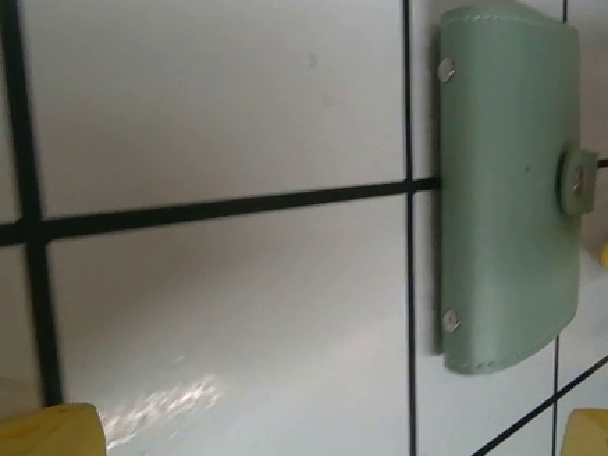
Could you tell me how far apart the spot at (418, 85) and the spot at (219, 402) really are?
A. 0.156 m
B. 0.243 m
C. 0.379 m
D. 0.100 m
D.
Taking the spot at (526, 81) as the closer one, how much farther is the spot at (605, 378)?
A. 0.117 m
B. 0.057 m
A.
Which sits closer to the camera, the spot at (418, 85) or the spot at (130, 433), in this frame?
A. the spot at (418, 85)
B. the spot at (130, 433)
B.
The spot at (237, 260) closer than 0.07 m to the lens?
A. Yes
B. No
B.
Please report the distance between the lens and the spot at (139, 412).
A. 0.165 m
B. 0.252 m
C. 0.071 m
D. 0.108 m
D.
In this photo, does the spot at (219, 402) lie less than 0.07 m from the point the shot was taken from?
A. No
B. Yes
A.
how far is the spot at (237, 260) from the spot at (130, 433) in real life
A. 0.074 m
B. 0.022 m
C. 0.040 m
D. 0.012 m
C.
